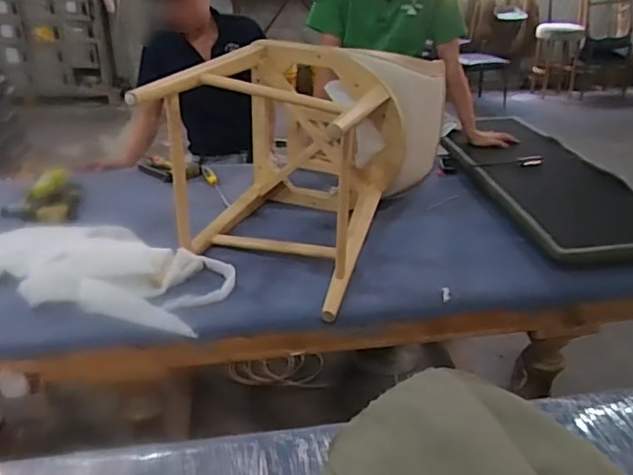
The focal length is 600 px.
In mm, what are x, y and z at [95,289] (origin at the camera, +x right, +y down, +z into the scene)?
(-492, 115, 1364)

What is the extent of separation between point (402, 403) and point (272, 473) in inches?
10.45

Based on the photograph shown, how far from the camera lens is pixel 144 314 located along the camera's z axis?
1.319 metres

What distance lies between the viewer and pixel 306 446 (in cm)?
112.0

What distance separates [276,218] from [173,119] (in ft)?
1.516

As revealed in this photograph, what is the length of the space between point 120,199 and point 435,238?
109.5cm

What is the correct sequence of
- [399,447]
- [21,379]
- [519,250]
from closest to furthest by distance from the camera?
[399,447], [21,379], [519,250]

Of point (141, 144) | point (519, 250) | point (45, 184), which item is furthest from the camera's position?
point (141, 144)

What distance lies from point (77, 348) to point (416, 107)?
109.2 cm

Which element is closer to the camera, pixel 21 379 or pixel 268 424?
pixel 21 379

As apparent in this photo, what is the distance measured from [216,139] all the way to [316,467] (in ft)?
5.040

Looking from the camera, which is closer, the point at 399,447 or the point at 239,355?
the point at 399,447

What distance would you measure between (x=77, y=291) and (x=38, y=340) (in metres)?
0.128

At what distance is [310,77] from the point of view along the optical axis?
1.576 meters

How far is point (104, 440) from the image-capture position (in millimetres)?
2177

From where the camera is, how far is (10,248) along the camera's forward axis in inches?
58.02

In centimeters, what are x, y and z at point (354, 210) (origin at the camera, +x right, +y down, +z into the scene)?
(10.6, -7.6, 165.5)

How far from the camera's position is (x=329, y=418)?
2177 mm

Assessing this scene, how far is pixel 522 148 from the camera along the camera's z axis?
204.2cm

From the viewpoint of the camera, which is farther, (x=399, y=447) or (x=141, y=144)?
(x=141, y=144)

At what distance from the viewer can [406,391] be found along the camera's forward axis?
1153 millimetres

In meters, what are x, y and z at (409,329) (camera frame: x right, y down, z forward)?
(0.225, 0.220, 1.422)

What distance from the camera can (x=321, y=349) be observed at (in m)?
1.374
